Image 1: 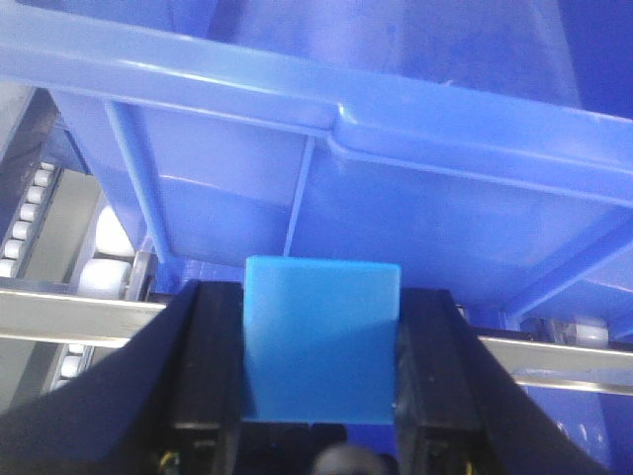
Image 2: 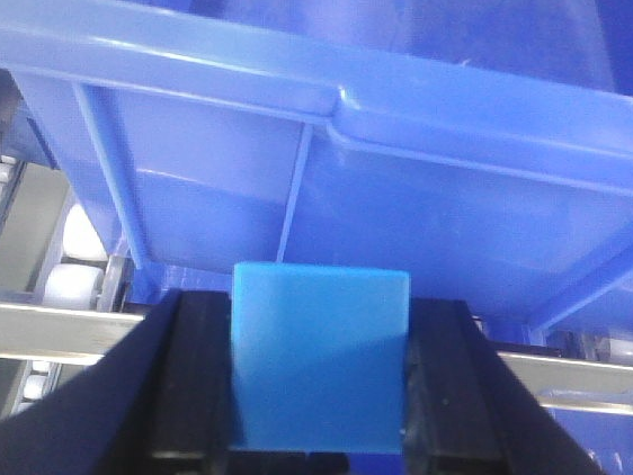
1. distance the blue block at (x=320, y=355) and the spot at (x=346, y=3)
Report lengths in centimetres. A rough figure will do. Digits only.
36
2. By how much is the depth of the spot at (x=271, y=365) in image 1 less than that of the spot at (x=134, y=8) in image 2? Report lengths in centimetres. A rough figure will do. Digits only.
4
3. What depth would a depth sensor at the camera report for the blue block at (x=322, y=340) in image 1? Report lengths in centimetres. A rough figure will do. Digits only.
10
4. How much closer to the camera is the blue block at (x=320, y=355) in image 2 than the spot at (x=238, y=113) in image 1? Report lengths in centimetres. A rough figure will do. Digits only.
4
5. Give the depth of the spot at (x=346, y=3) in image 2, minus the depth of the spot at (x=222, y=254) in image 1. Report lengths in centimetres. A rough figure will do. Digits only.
12
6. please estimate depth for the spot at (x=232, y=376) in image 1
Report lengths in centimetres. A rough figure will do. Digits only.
9
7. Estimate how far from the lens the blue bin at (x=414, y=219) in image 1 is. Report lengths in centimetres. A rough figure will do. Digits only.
21
